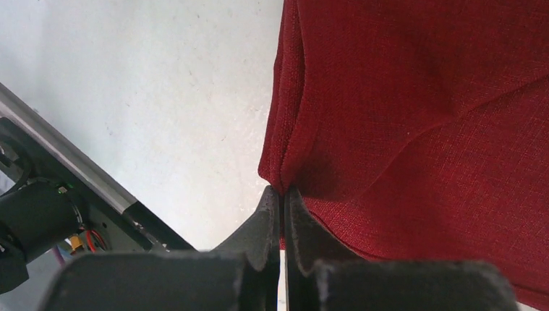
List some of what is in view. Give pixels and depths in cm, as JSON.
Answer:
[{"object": "napkin", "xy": [448, 121], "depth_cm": 15.0}]

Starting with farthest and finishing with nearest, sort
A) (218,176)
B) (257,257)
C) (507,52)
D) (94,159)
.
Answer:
(94,159), (218,176), (507,52), (257,257)

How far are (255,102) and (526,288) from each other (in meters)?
0.20

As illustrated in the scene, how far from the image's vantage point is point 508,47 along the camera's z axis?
0.13 meters

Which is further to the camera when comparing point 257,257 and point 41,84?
point 41,84

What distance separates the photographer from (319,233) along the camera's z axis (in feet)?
0.30

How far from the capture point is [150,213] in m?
0.30

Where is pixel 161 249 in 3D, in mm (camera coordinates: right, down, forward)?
(-110, 92, 307)

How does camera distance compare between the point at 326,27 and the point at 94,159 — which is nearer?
the point at 326,27

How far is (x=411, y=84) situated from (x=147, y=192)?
0.770 feet

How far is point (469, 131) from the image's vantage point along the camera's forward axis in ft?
0.49

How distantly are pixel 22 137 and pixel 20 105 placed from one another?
0.101 ft

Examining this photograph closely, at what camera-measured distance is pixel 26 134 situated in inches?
12.37

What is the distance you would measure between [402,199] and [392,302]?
6.08 inches

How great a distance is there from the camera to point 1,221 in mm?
265

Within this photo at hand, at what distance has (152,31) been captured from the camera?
209 millimetres

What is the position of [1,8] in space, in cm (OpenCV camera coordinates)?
(-21.8, -11.8, 25.7)

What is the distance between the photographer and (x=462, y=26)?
0.13 m
